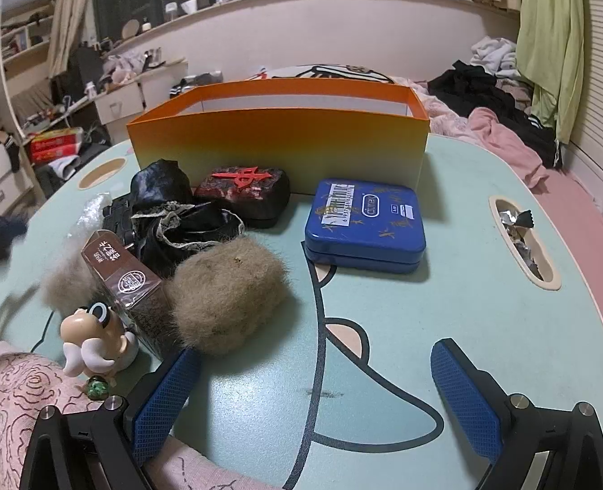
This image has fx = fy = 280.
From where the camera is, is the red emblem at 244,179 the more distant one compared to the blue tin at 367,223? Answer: yes
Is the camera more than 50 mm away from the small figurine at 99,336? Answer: yes
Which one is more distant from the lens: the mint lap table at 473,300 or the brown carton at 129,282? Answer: the mint lap table
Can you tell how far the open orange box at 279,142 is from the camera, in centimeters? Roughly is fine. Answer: 17 cm
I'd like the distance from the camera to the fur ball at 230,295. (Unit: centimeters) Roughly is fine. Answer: 10 cm
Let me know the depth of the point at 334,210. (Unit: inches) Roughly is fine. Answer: 6 in
